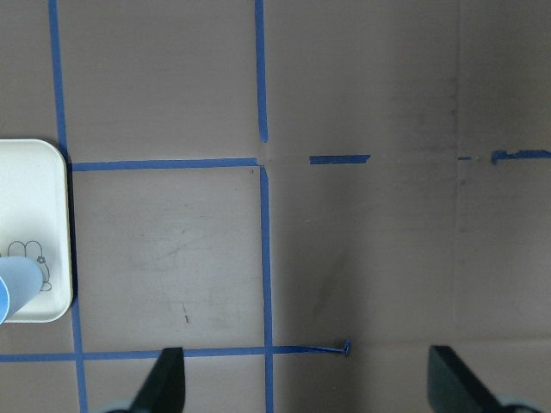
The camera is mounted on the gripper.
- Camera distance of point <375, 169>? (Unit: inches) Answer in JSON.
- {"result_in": 19.2}
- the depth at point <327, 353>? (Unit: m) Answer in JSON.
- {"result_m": 0.512}
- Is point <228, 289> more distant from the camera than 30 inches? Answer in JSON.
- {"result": false}
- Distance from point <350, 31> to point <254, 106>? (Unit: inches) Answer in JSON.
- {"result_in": 5.7}
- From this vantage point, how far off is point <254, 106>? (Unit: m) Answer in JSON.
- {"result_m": 0.479}
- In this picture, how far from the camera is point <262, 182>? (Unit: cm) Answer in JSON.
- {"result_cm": 48.8}
